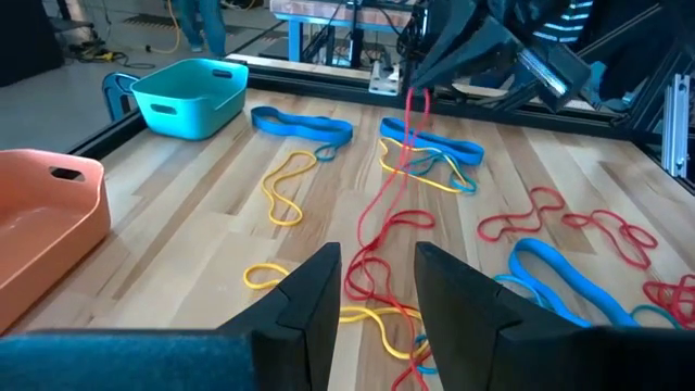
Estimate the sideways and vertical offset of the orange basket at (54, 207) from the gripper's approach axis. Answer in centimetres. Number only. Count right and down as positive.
[-27.7, 6.0]

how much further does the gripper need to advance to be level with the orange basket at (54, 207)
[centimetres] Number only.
19.5

